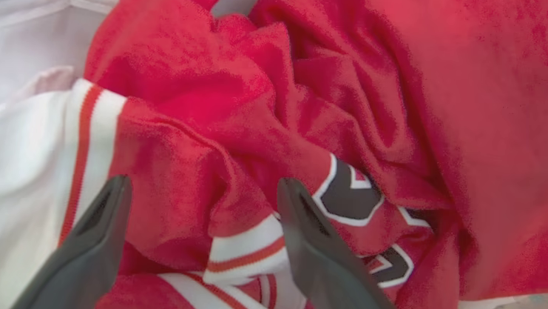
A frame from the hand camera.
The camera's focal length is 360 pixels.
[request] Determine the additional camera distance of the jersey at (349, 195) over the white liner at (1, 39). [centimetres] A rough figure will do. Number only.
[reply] 4
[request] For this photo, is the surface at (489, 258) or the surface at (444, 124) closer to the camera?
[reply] surface at (444, 124)
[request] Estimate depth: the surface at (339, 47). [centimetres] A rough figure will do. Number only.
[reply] 13
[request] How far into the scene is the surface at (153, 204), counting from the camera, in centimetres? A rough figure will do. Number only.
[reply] 11
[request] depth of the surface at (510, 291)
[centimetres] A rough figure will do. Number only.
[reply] 18
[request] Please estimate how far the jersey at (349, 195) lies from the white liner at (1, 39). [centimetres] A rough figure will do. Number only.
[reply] 13
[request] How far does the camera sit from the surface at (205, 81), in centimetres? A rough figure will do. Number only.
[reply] 11
